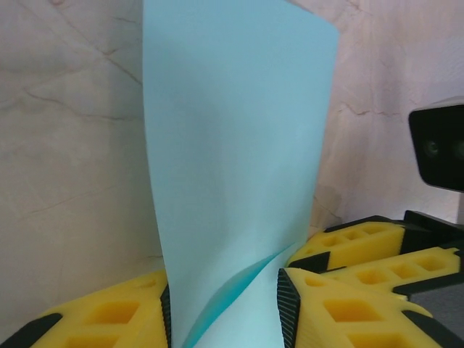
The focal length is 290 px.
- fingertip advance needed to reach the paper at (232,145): 0.03 m.
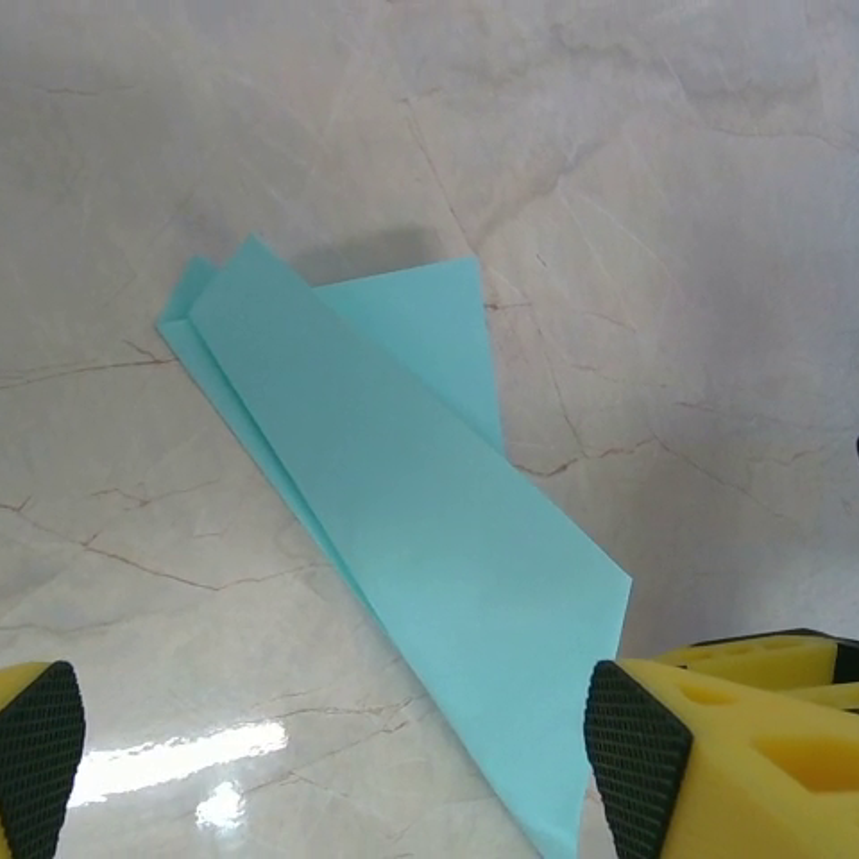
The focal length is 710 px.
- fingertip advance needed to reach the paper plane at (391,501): 0.08 m.
